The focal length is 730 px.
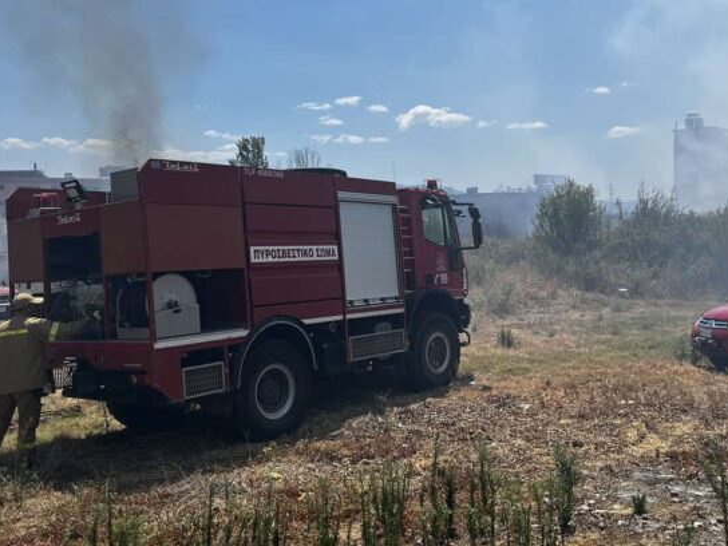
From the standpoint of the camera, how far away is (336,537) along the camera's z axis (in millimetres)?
4548

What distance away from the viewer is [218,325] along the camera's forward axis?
25.5 feet

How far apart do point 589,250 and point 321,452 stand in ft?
84.1

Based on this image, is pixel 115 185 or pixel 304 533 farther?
pixel 115 185

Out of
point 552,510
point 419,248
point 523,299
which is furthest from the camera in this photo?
point 523,299

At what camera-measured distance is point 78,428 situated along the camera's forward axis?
902cm

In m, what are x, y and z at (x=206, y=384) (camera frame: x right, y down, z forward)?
(-1.53, 1.09, 7.28)

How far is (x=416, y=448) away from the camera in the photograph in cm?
715

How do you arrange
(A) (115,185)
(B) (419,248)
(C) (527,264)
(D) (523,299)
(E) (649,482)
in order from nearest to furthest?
(E) (649,482), (A) (115,185), (B) (419,248), (D) (523,299), (C) (527,264)

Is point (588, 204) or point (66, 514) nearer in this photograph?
point (66, 514)

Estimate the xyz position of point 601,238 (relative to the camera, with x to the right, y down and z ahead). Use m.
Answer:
(10.39, -1.49, 31.33)

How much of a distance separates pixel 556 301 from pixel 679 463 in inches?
709

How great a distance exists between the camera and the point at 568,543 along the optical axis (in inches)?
186

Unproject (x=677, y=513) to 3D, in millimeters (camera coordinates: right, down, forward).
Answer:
(2235, 1710, 5138)

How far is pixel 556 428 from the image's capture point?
25.2 feet

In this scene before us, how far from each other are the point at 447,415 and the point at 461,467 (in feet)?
6.96

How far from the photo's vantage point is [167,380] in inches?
272

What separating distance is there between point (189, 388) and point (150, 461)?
95 centimetres

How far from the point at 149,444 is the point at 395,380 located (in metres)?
3.92

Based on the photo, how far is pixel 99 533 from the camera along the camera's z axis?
5.29 meters

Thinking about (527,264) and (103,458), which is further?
(527,264)

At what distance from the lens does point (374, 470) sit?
6.14 metres

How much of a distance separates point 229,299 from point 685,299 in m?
22.5
